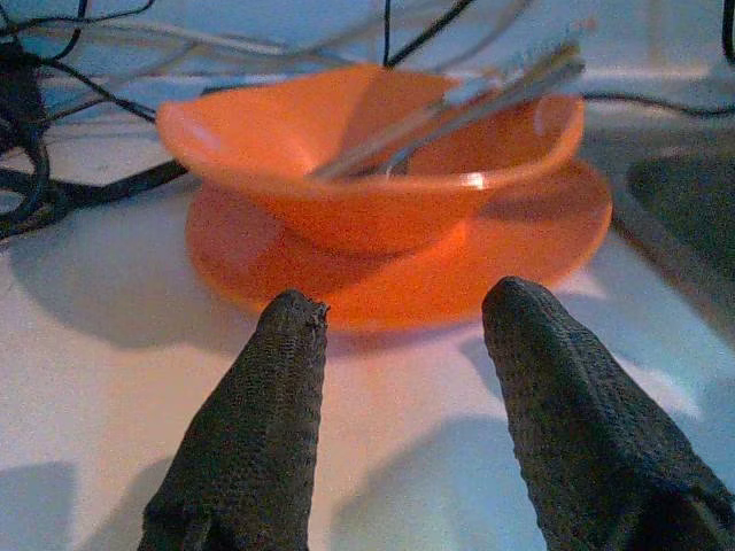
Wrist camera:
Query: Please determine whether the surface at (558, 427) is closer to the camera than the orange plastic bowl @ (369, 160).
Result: yes
